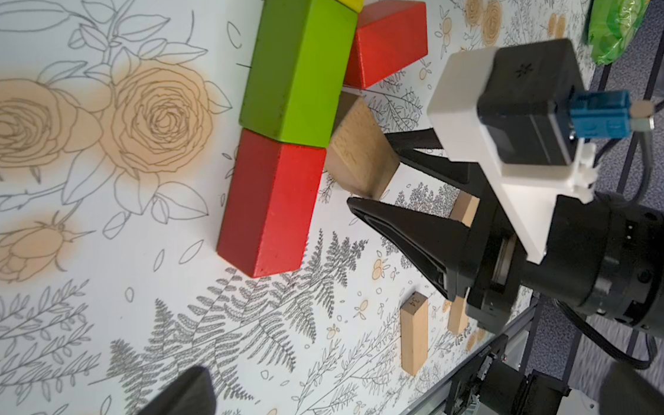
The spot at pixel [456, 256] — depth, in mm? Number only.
187
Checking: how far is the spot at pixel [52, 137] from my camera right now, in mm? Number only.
145
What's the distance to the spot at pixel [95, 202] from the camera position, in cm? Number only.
16
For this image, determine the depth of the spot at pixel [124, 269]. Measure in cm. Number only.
18
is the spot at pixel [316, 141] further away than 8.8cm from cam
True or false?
True
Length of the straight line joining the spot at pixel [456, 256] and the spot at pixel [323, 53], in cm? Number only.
11
